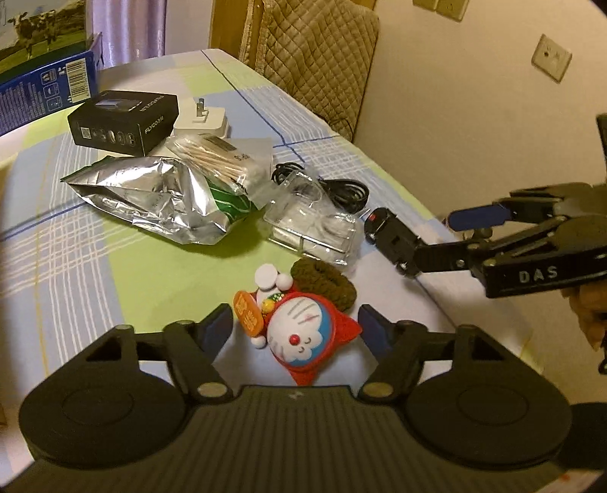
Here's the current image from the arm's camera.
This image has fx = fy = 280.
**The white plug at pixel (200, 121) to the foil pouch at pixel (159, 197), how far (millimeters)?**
121 millimeters

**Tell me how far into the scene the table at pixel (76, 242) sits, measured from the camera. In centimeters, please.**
19.1 centimeters

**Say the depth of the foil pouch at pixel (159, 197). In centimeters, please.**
20.5 centimeters

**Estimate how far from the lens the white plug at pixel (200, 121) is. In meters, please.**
0.278 meters

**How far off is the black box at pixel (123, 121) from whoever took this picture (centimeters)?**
23.9 centimeters

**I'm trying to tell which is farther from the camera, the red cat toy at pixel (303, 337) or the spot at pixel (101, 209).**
The spot at pixel (101, 209)

